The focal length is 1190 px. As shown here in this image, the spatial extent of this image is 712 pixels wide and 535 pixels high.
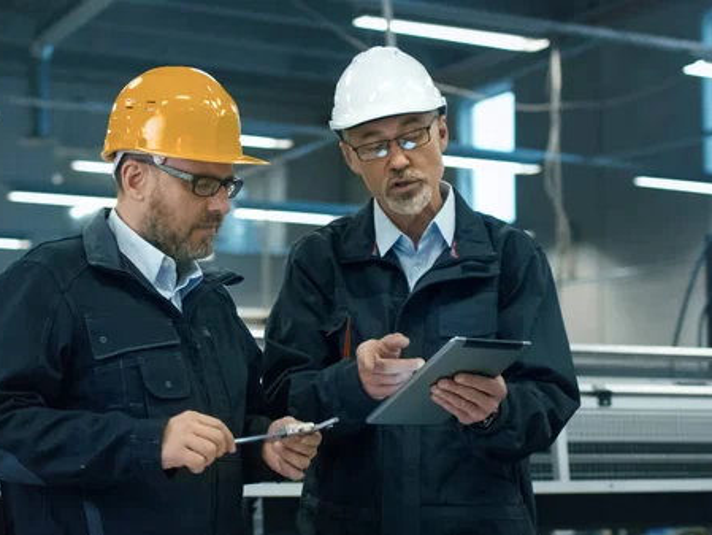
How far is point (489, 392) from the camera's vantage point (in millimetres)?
1759

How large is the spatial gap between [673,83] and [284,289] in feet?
31.0

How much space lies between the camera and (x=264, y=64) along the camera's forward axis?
1104 cm

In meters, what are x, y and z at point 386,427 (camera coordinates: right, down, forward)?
(0.05, 0.27, 2.00)

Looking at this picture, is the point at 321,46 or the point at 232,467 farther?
the point at 321,46

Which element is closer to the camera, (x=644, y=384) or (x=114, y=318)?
(x=114, y=318)

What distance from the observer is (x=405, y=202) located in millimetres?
2063

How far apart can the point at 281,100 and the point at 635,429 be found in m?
8.70

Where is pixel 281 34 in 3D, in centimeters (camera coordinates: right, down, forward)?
(-65, -204, 1034)

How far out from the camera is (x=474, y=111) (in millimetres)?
11720

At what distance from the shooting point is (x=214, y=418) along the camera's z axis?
164 centimetres

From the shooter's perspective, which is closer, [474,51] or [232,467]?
[232,467]

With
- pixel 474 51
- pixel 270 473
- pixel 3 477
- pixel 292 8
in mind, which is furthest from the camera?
pixel 474 51

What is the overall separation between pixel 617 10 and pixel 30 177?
565 cm

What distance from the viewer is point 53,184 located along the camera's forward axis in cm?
973

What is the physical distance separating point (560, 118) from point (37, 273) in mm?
10781

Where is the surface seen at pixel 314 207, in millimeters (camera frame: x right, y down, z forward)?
(-354, -518, 10174)

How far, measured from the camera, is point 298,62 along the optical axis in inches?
443

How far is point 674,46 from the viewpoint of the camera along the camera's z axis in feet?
31.3

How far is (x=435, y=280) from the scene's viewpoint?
77.7 inches

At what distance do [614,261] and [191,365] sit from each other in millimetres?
9945

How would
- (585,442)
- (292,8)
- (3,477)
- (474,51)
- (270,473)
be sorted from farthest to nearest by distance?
(474,51) → (292,8) → (585,442) → (270,473) → (3,477)

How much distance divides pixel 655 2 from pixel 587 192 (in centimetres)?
190
